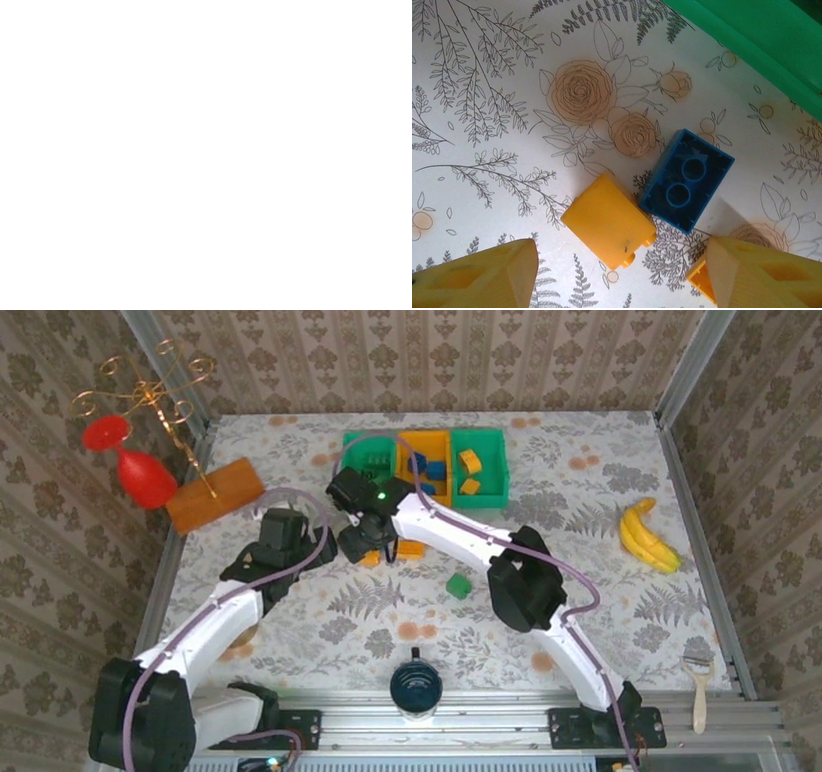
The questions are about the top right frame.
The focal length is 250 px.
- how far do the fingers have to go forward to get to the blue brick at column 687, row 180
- ~4.6 cm.
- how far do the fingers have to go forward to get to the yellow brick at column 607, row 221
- ~2.9 cm.
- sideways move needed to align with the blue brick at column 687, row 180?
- Right 3.6 cm.
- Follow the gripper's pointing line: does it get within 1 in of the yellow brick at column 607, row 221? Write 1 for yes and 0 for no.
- 1
